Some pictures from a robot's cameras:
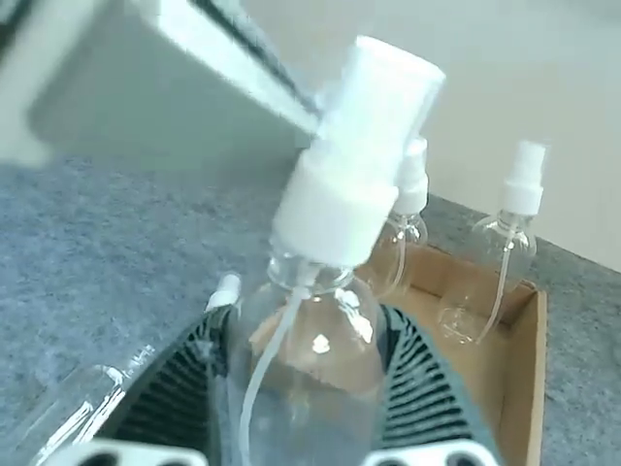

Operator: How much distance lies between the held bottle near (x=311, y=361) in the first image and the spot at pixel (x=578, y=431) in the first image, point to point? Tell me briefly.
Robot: Straight line: 25.1 centimeters.
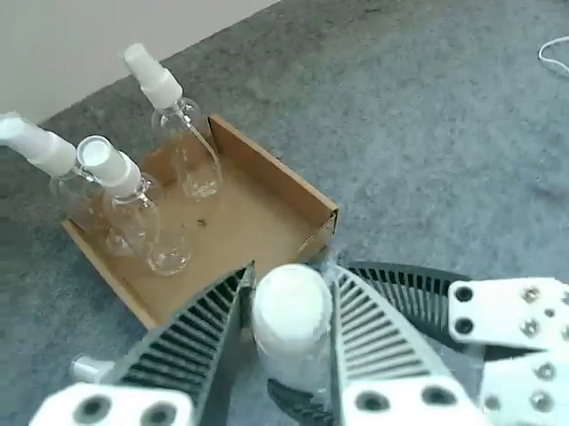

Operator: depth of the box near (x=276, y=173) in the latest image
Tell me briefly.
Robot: Estimated at 34.9 centimeters.
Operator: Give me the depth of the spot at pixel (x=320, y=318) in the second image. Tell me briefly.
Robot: Somewhere near 11.8 centimeters.
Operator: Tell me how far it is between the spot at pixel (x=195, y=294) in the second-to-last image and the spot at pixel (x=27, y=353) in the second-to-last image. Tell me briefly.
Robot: Around 10.3 centimeters, point to point.
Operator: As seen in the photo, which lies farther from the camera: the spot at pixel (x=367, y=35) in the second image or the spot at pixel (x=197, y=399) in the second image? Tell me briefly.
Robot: The more distant is the spot at pixel (x=367, y=35) in the second image.
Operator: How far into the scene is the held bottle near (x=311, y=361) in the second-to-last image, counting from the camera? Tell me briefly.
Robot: 10.0 centimeters, roughly.
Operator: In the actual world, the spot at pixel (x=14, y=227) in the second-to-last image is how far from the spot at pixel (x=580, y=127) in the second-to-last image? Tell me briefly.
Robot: 47.9 centimeters or so.
